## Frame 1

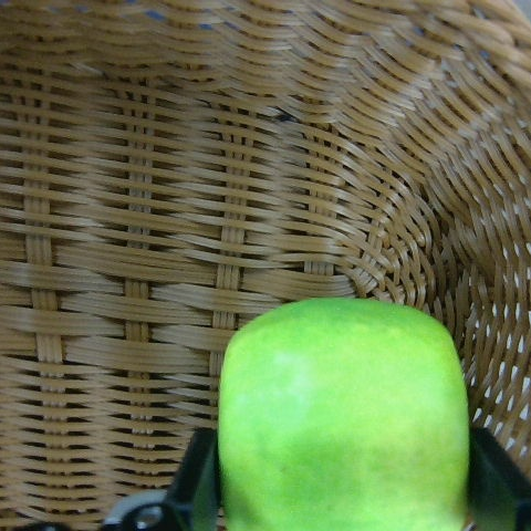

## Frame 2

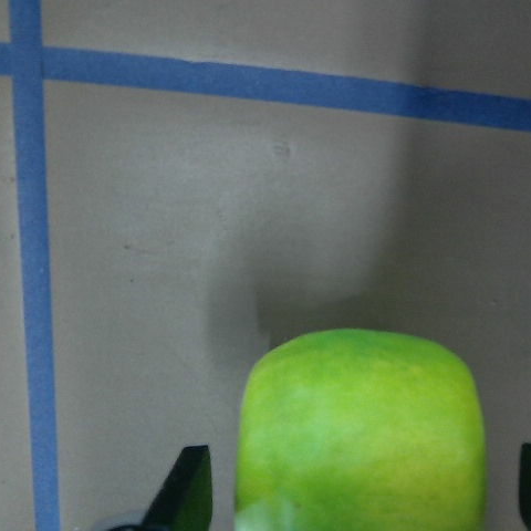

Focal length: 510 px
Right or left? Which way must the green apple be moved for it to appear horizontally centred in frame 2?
left
